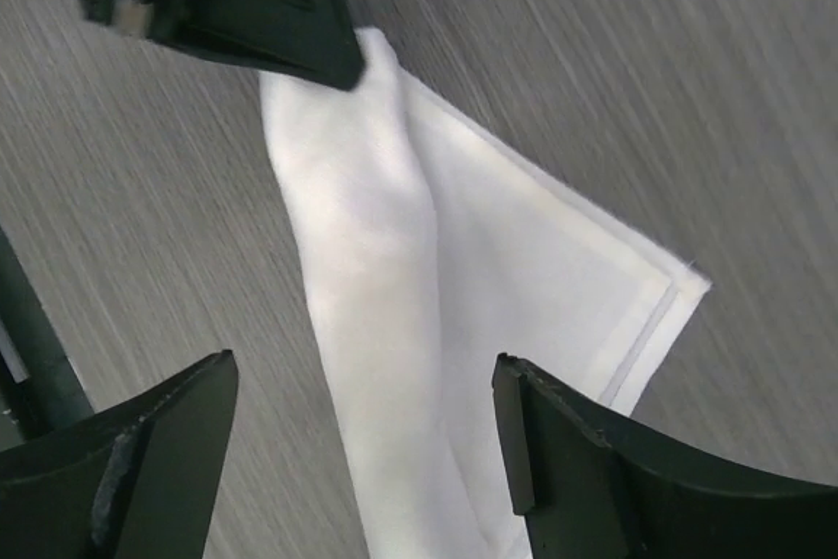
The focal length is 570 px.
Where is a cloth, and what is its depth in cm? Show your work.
Pixel: (449, 256)
Edges: (322, 359), (692, 272)
Apparent span = sqrt((692 - 322)^2 + (359 - 272)^2) = 380 px
Physical span: about 15.1 cm
Depth = focal length * physical span / apparent span = 570 * 15.1 / 380 = 22.6 cm
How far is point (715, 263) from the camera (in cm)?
22.2
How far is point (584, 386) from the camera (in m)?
0.23
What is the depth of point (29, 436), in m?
0.28
